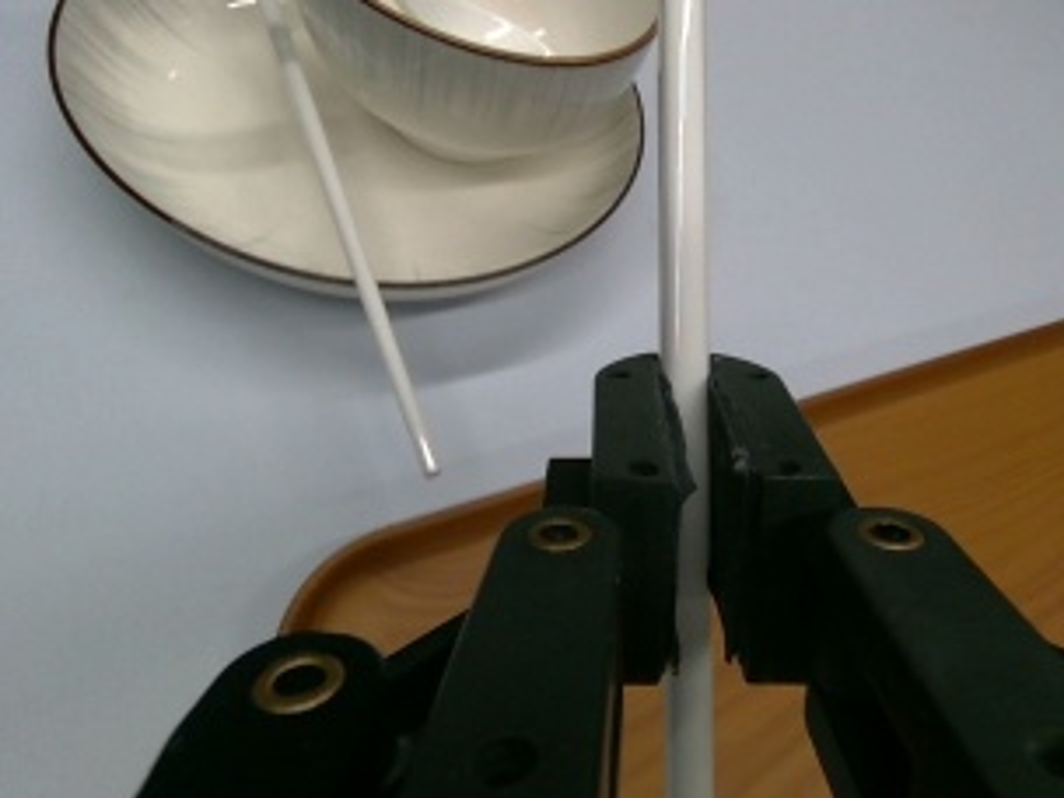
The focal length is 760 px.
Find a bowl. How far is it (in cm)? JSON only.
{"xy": [484, 68], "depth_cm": 20.4}
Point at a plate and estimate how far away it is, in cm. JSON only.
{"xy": [204, 173], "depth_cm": 23.3}
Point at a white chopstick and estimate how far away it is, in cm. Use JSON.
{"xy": [680, 211], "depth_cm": 10.1}
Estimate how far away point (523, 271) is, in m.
0.223
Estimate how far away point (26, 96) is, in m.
0.239
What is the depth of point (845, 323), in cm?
29.5
